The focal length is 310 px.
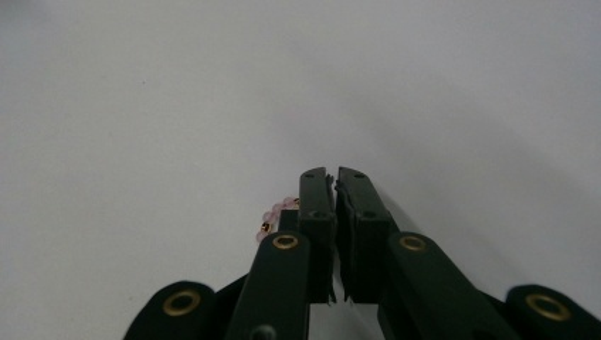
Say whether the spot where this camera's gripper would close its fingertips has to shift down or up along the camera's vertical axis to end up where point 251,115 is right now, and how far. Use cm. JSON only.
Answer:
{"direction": "up", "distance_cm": 3.0}

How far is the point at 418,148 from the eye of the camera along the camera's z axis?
0.118 m

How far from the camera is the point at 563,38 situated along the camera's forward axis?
131 millimetres

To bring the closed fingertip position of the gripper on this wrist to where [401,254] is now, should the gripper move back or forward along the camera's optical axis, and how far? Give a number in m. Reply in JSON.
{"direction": "back", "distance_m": 0.048}

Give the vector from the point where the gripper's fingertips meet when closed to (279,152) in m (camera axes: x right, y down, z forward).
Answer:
(-0.017, -0.014, 0.012)

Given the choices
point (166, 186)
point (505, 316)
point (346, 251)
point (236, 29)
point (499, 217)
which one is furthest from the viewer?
point (236, 29)

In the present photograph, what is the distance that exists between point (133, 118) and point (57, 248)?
6.1cm

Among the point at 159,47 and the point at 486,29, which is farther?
the point at 159,47

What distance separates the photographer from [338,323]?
0.086m

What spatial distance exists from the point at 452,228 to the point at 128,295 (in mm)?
115

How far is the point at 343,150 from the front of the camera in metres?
0.121

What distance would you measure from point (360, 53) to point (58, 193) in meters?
0.145

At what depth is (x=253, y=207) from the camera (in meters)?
0.116

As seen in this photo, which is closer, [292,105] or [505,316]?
[505,316]

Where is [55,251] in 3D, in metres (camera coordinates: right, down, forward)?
(-0.094, 0.032, 0.118)

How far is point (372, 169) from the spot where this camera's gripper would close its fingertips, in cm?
2.0

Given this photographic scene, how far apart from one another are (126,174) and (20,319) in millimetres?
61

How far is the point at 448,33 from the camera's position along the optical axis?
14.0 cm

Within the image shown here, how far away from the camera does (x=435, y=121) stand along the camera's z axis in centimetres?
12.2

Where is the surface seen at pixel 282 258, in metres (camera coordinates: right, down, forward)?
(-0.004, 0.018, 0.064)

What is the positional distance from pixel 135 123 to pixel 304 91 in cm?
7.8

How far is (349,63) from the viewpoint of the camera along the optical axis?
0.140 meters

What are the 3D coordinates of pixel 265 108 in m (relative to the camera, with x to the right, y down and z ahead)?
(-0.015, -0.027, 0.134)

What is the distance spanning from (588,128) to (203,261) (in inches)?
5.86

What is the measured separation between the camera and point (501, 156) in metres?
0.112

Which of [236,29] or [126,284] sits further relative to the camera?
[236,29]

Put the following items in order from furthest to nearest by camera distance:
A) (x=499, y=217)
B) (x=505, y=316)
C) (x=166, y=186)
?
(x=166, y=186)
(x=499, y=217)
(x=505, y=316)
